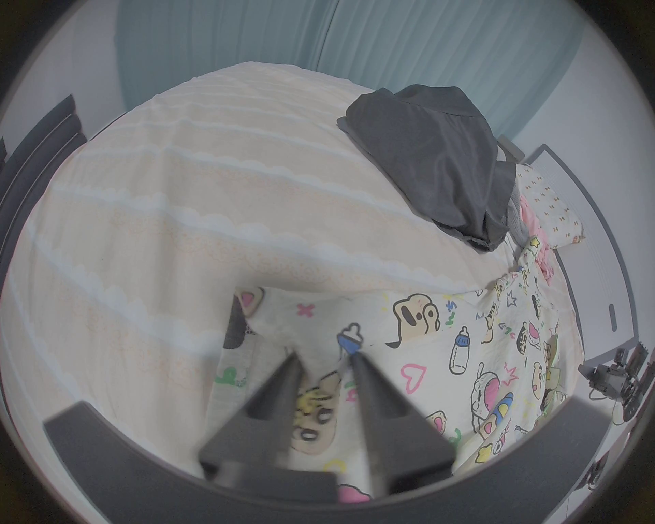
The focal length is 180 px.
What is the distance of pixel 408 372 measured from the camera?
0.099 m

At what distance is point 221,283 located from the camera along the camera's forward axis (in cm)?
9.7

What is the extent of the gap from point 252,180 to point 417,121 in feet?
0.674

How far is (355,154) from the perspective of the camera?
21.2 cm

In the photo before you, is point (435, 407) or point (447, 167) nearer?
point (435, 407)

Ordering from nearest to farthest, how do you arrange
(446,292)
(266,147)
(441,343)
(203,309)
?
(203,309), (441,343), (446,292), (266,147)

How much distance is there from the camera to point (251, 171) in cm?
14.8

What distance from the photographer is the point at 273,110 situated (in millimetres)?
230

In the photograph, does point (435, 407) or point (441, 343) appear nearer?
point (435, 407)

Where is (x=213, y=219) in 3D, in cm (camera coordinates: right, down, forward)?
(-8.2, -3.1, 11.4)

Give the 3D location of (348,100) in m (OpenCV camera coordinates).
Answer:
(0.056, -0.412, 0.352)

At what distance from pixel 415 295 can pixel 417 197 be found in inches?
4.54

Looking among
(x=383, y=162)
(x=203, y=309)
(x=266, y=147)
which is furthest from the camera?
(x=383, y=162)

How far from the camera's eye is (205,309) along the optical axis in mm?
88

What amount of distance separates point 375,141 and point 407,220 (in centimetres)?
11.9

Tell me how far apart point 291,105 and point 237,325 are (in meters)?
0.360

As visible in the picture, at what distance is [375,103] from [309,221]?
0.697ft

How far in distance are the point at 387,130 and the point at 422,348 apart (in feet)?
0.801

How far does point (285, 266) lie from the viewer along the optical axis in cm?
11.4

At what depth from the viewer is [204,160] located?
13.9 centimetres

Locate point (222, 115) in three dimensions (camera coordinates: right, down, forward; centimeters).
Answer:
(-15.4, -21.9, 19.2)

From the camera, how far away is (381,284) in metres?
0.128

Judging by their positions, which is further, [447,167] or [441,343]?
[447,167]
